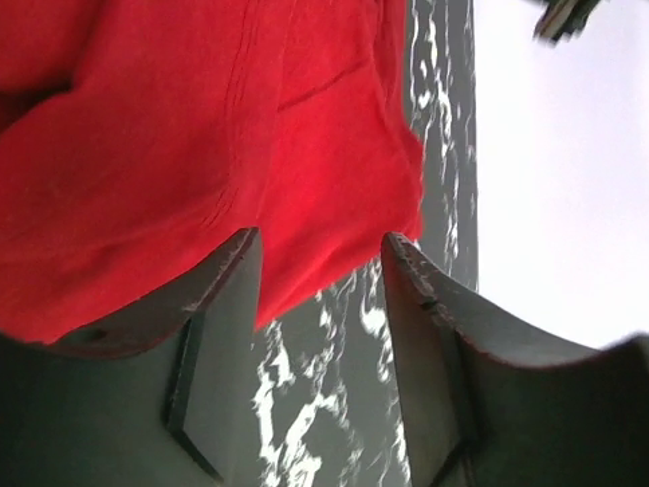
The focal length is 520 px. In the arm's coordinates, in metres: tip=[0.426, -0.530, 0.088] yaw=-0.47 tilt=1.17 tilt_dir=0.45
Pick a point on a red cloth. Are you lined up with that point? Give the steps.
Red cloth: pixel (152, 43)
Spot straight below the gripper: (180, 230)
Error right in the image: about -0.016 m
Error up in the image: about 0.061 m
Image right, in the arm's axes = (cos(yaw), sin(yaw)) = (cos(-0.47), sin(-0.47)) = (0.892, -0.453)
Image up, in the arm's axes = (-sin(yaw), cos(yaw)) = (0.453, 0.892)
Move = error right * image right + error up * image up = -0.016 * (0.892, -0.453) + 0.061 * (0.453, 0.892) = (0.013, 0.062) m
New position = tip + move = (0.426, -0.530) + (0.013, 0.062) = (0.439, -0.468) m
Length of the move = sqrt(0.013^2 + 0.062^2) = 0.063 m
Lined up (within 0.02 m)? 0.063 >= 0.02, so no
